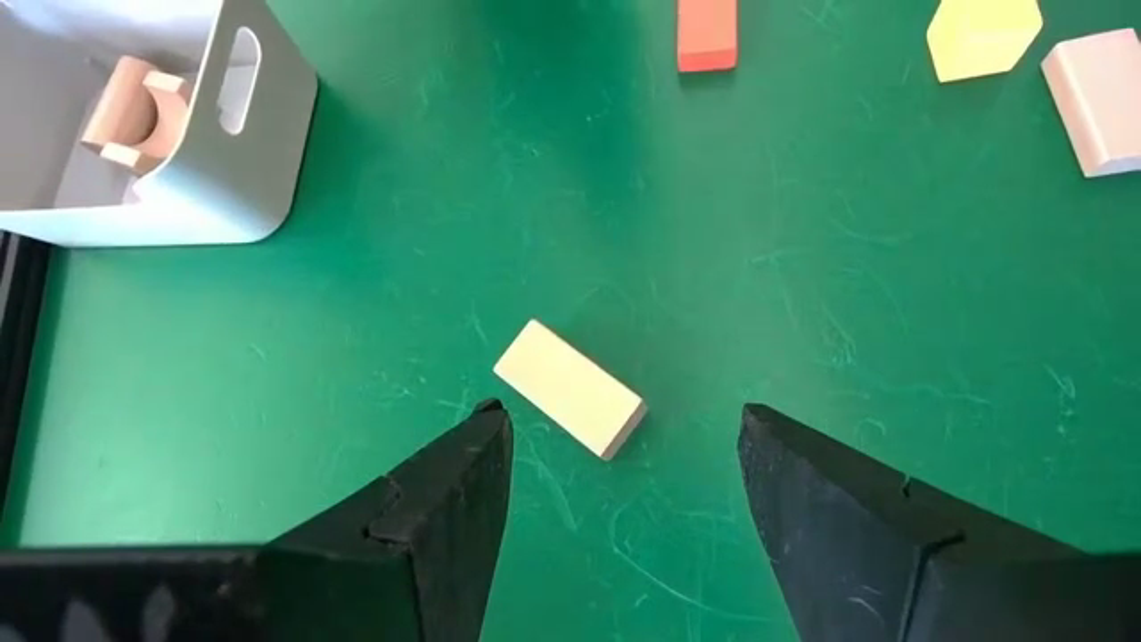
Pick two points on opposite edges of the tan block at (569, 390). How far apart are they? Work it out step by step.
Real span ≈ 3.0 cm
Edges: (549, 416), (593, 360)
Apparent span = sqrt((593 - 549)^2 + (416 - 360)^2) = 71 px
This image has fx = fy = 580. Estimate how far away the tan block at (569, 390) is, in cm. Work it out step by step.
Distance from the camera = focal length * real span / apparent span = 580 * 3.0 / 71 = 24.5 cm
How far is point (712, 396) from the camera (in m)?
0.26
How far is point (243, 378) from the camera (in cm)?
31.2
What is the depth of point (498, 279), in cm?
29.5
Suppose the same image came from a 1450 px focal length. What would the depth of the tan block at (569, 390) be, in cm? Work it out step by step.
Distance from the camera = focal length * real span / apparent span = 1450 * 3.0 / 71 = 61.3 cm
